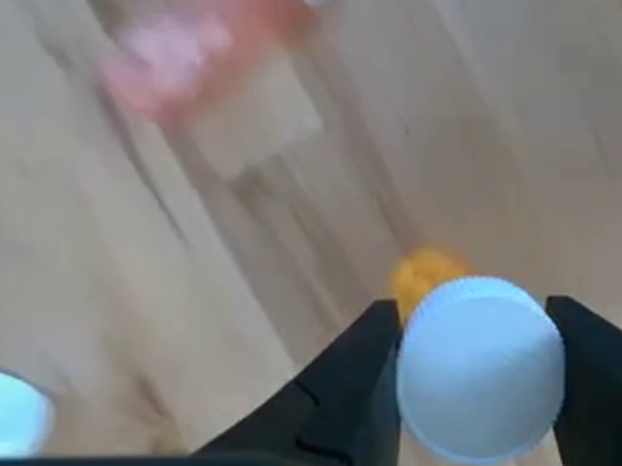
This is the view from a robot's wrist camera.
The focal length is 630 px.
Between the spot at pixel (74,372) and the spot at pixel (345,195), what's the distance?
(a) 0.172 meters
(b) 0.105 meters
b
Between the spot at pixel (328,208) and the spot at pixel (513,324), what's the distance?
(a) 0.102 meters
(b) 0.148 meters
a
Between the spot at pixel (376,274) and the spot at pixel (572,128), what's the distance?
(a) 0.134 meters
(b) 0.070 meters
b
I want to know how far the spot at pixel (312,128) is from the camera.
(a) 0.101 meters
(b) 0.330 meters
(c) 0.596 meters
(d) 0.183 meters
d
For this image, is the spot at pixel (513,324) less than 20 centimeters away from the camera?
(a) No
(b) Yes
b
